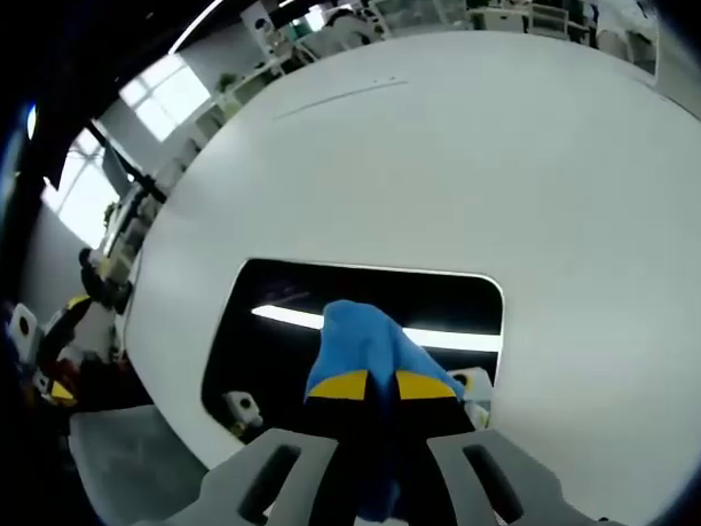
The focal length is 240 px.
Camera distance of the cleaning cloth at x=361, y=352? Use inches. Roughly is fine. About 5 inches.
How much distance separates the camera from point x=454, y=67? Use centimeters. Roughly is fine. About 31 centimeters.
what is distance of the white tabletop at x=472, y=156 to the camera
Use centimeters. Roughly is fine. Somewhere near 19 centimeters.
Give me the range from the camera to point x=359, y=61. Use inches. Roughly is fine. 21 inches, roughly.
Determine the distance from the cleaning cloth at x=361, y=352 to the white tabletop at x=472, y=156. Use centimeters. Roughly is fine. Approximately 19 centimeters.
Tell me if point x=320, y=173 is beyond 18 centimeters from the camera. yes
